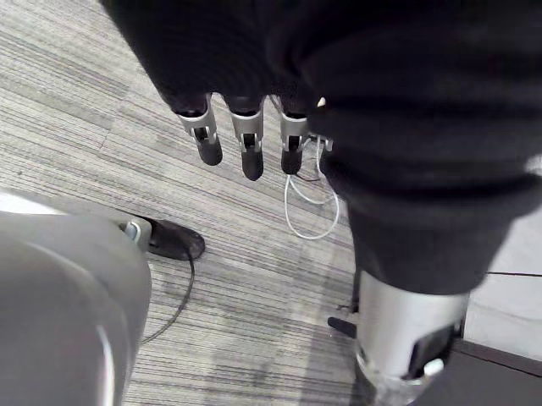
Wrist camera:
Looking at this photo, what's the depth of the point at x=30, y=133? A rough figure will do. 453 mm
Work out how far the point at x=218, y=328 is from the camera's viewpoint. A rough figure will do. 525 mm
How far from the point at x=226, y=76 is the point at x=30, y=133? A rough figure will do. 588 mm
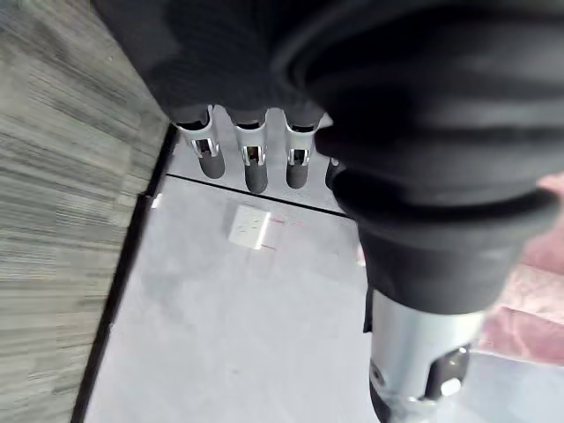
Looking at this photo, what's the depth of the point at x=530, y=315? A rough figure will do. 312 mm
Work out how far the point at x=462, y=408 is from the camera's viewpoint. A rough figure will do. 352 mm
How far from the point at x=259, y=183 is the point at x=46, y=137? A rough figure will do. 515 mm
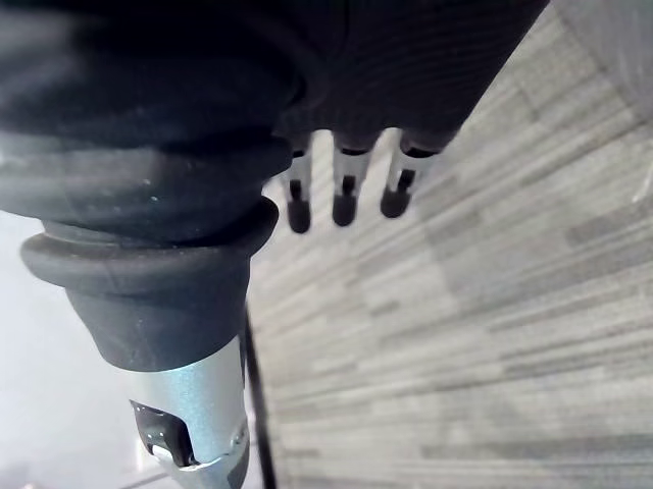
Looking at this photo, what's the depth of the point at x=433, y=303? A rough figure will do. 639 mm
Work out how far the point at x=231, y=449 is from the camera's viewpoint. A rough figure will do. 90 mm
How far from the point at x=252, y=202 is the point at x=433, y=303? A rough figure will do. 636 mm
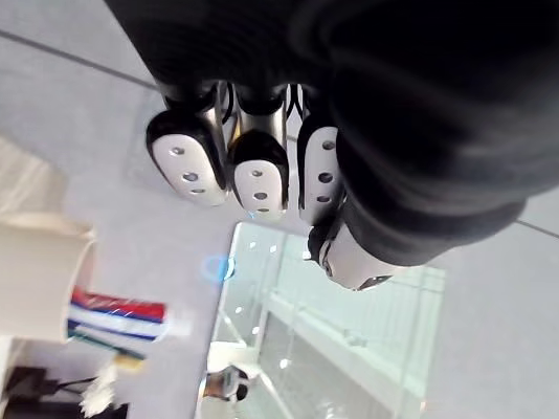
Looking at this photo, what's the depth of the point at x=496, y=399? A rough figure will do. 853 mm
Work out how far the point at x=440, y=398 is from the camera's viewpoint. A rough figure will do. 777 mm
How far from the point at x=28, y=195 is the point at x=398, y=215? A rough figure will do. 614 mm
